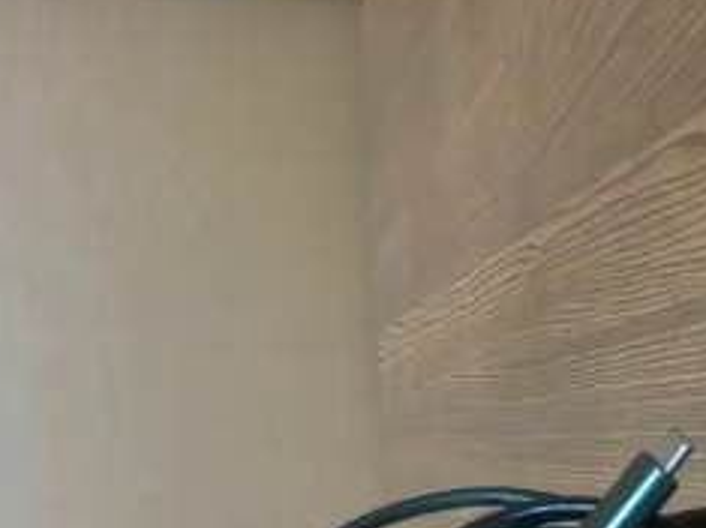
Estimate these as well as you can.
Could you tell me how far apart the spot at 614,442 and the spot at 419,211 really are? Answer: 41.9 cm
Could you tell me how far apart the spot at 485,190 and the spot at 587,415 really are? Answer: 21.3 cm
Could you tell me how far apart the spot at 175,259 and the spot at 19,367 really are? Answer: 17.7 cm
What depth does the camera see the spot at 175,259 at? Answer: 105.6 cm
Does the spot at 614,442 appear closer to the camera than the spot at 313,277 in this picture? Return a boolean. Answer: true
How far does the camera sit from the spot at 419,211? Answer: 84.9 cm
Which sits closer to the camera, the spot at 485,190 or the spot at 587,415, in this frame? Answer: the spot at 587,415
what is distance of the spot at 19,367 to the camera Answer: 101.4 cm
